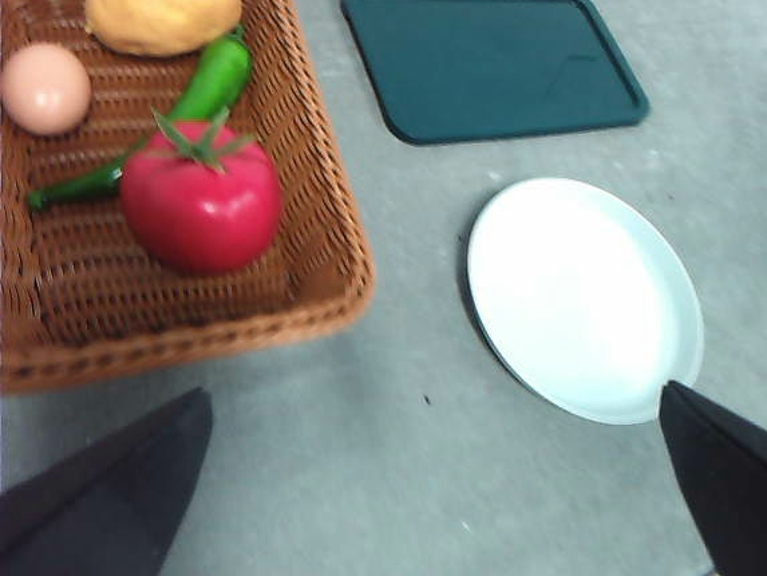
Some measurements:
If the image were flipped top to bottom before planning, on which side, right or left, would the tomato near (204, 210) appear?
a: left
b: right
a
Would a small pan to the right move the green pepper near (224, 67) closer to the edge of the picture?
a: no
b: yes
b
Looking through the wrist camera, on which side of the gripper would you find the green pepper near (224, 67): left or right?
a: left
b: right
a
